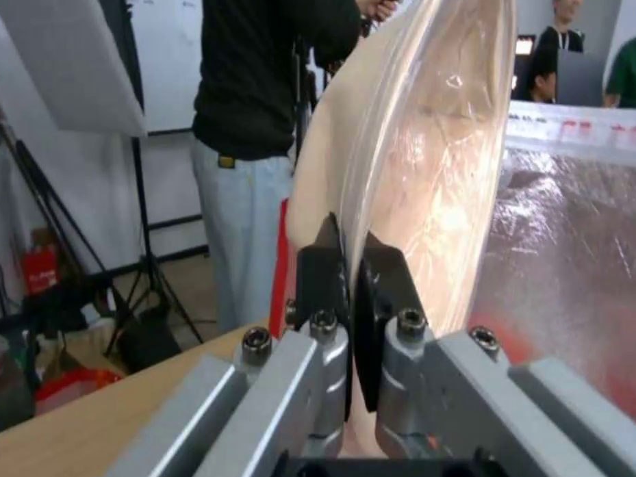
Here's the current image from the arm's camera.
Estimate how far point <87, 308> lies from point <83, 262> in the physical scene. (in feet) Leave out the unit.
1.6
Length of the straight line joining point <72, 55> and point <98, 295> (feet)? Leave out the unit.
3.9
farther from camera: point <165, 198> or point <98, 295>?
point <165, 198>
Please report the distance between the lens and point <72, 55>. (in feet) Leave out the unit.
3.8
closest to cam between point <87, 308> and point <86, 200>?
point <87, 308>
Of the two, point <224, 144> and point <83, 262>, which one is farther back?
point <83, 262>
